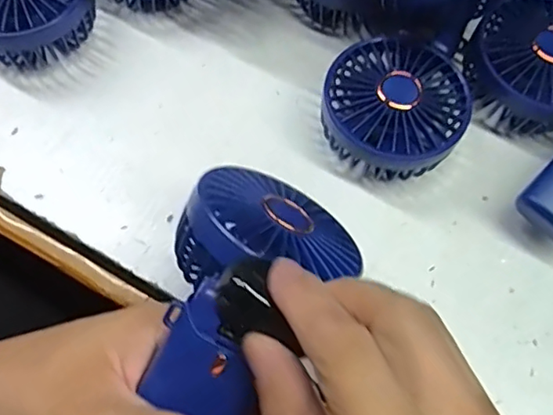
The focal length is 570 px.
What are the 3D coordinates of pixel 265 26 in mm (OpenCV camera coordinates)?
(-8, -130, 405)

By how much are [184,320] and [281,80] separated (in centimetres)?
22.1

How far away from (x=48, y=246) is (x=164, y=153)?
0.317 ft

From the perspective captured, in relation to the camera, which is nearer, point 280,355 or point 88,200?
point 280,355

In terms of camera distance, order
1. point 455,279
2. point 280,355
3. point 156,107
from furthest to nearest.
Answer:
1. point 156,107
2. point 455,279
3. point 280,355

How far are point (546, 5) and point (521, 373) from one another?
0.23m

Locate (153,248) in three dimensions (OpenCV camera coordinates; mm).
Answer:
(-74, 25, 342)

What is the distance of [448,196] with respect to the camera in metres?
0.36

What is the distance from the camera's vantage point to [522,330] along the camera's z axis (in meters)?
0.33

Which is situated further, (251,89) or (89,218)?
(251,89)

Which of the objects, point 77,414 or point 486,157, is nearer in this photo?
point 77,414

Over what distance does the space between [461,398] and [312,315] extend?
5.1 cm

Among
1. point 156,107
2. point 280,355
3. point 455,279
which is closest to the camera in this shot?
point 280,355

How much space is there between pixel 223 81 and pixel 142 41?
0.07m

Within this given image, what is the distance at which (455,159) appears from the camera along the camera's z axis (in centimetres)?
36.6

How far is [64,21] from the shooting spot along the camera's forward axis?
35.6 cm

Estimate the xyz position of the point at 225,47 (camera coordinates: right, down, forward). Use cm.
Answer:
(-3.6, -11.2, 39.5)

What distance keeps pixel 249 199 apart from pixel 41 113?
19.2cm

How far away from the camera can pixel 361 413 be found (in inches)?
6.25

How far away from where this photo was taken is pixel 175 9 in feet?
1.33

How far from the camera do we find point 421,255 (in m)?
0.34

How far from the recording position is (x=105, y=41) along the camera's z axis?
15.59 inches

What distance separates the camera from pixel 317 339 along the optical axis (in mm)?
170
